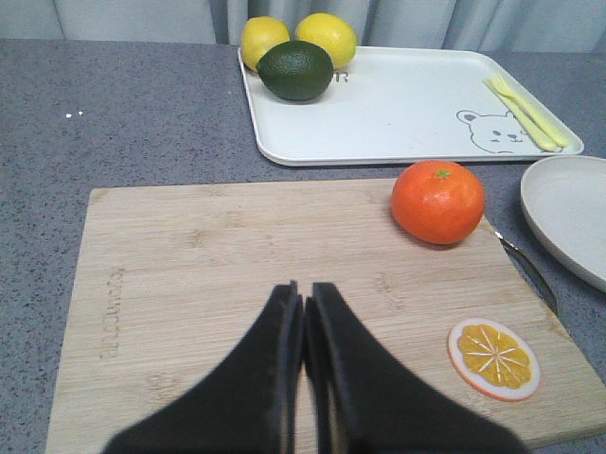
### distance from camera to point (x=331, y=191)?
Roughly 40.8 centimetres from the viewpoint.

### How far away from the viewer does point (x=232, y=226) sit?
35.8 centimetres from the camera.

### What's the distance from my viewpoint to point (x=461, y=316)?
Maybe 32.8 centimetres.

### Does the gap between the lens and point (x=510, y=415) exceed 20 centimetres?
Yes.

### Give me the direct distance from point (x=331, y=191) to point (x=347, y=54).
23.7 centimetres

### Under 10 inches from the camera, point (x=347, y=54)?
No.

